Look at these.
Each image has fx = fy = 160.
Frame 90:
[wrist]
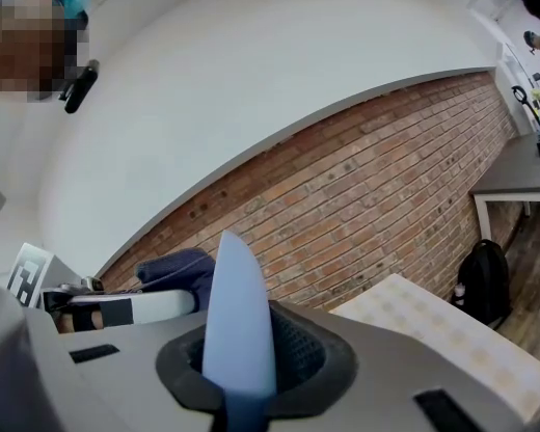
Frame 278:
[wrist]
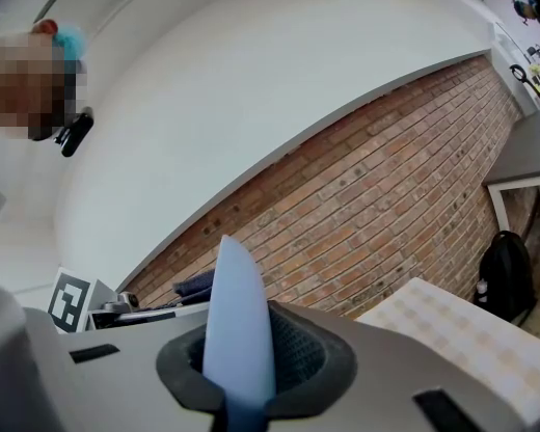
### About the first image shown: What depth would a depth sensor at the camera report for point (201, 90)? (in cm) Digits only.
55.8

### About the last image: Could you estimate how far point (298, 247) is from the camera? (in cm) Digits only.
67.7

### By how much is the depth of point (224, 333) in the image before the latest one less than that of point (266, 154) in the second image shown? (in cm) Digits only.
51.4

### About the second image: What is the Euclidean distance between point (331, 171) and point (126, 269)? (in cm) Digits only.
124.6

